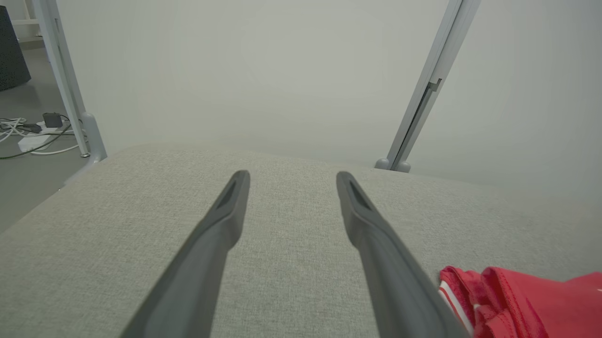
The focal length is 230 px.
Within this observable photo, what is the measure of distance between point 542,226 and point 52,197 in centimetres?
71.0

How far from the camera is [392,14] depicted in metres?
0.54

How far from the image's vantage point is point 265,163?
0.40m

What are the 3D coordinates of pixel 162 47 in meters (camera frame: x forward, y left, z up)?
(0.620, 0.387, 0.319)

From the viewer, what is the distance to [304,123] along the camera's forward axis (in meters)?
0.70

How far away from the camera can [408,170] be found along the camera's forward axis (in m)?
0.76

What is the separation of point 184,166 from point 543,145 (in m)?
1.00

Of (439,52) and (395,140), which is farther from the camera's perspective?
(395,140)

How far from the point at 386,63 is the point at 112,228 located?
65.3 centimetres

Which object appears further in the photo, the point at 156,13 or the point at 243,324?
the point at 156,13

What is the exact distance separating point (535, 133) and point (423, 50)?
1.476ft

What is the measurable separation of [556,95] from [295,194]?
2.637 ft

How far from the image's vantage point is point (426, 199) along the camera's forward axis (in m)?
0.37

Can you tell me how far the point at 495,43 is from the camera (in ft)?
1.81

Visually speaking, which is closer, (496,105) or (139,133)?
(496,105)

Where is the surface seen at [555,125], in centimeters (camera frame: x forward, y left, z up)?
(64.4, -75.7, 10.7)

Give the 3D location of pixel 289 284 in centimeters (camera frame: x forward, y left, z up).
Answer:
(21.3, 1.2, -11.7)

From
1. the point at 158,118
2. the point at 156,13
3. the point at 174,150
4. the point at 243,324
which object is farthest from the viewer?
the point at 158,118

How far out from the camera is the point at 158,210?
27.3 cm

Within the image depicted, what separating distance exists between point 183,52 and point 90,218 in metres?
0.53

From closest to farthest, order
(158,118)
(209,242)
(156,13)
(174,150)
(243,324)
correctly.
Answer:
(209,242) → (243,324) → (174,150) → (156,13) → (158,118)

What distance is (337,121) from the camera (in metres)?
0.69

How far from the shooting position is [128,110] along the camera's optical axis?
726 mm
